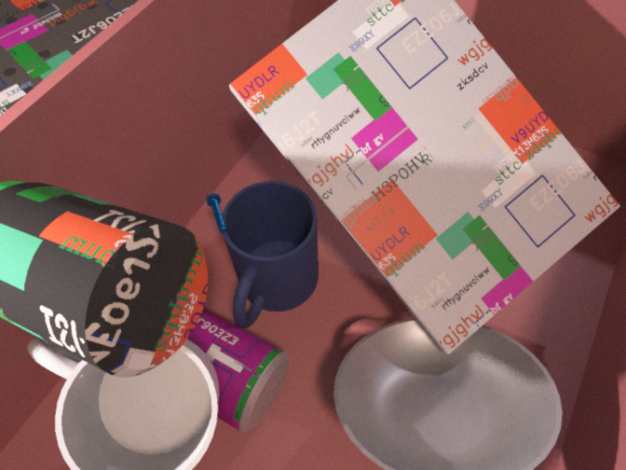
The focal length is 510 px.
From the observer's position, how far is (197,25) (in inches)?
15.86

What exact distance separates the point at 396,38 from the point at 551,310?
0.27 metres

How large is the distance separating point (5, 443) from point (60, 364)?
18.5 cm

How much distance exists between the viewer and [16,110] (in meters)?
0.30

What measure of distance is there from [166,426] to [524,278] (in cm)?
27.4

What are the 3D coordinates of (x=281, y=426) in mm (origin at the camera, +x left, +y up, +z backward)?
(25, -153, -410)

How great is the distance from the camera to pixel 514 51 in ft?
1.66

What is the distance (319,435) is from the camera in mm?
406

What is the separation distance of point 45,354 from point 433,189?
0.27 meters

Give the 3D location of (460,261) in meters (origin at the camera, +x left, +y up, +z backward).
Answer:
(-0.107, -0.019, -0.370)

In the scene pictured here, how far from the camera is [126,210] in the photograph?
0.25 m

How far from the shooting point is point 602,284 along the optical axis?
1.536 ft

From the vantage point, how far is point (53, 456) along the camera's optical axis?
1.322ft

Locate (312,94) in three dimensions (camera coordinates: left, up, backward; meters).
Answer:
(0.000, 0.101, -0.369)

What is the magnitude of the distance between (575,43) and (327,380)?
14.84 inches

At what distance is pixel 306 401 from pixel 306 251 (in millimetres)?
125

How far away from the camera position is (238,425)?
0.37m

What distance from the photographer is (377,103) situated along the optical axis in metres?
0.37
